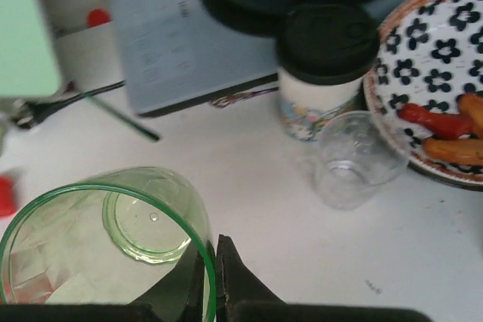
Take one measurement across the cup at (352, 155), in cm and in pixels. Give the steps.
Actual span ≈ 7.1 cm
Opposite edges: (327, 124), (379, 189)
Span in the image = √((379 - 327)² + (189 - 124)²) = 83 px
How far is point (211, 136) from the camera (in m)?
0.397
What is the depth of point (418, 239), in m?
0.318
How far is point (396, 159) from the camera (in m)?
0.289
